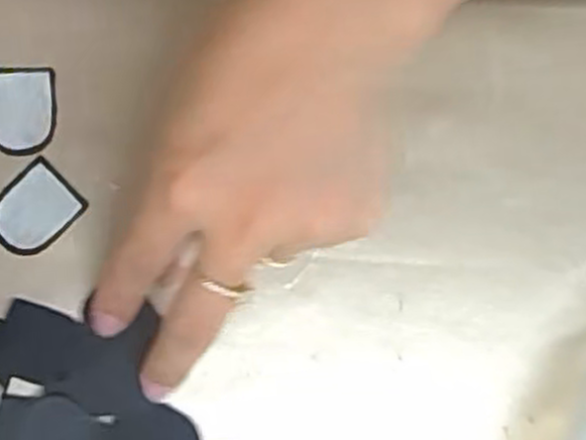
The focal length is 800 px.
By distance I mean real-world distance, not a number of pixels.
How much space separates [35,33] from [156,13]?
1.94 inches

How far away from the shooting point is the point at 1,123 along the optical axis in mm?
293

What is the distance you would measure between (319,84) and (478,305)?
0.405ft

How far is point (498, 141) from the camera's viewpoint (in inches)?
13.05

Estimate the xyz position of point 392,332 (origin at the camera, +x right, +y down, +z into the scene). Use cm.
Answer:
(3.6, 4.2, 31.7)

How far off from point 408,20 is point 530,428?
6.47 inches

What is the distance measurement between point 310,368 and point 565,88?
0.494 feet

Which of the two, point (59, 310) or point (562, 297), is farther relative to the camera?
point (562, 297)

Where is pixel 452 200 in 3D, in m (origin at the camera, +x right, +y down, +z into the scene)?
(0.059, -0.008, 0.325)

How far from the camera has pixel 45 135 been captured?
296 millimetres

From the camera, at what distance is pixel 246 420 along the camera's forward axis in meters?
0.304

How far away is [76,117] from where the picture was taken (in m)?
0.303

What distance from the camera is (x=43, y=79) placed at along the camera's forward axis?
0.297 metres

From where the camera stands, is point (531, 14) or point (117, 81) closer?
point (117, 81)

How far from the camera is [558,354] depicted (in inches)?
12.97

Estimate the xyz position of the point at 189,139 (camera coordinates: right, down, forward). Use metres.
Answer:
(-0.031, -0.024, 0.236)

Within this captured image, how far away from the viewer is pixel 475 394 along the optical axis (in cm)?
32.2

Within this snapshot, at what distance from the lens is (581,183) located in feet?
1.103

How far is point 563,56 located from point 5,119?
8.76 inches

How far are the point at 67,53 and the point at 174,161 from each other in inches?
3.94
